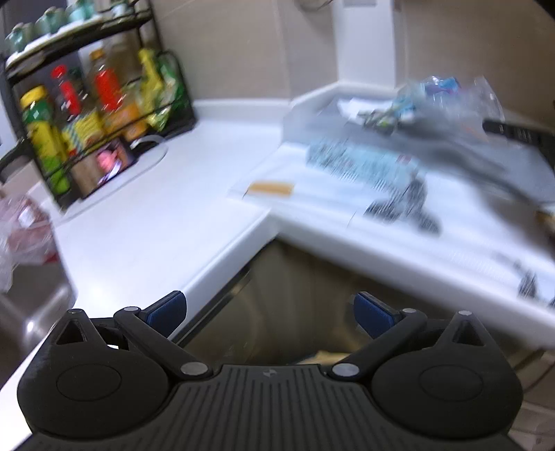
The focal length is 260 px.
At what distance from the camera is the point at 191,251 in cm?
27.0

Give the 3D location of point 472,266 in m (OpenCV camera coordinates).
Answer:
(0.182, 0.031, 0.182)

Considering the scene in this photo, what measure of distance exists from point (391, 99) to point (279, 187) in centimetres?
42.2

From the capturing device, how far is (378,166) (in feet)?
0.94

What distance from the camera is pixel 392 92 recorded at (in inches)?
19.25

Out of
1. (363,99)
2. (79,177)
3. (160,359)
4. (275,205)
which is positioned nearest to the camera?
(160,359)

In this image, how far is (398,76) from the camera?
19.01 inches

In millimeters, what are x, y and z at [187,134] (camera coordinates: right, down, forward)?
(-210, -239, 574)

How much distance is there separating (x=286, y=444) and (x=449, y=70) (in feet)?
2.54

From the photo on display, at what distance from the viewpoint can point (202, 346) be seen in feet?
0.94

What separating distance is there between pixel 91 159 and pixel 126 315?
0.50 meters

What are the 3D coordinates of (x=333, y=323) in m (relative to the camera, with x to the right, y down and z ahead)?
(0.107, 0.160, 0.423)

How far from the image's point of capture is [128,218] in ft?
1.13

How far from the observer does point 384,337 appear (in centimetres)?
7.4

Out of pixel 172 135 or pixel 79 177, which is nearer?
pixel 79 177

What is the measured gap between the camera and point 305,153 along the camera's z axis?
1.192ft

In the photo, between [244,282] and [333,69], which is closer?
[244,282]

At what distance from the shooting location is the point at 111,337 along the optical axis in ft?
0.27

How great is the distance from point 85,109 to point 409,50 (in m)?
0.80

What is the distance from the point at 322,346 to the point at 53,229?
24.68 inches

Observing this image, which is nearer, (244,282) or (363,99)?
(244,282)

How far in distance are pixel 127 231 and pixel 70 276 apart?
0.11 m

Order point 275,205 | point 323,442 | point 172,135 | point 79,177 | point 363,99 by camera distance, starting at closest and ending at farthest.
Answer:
point 323,442 → point 275,205 → point 79,177 → point 363,99 → point 172,135
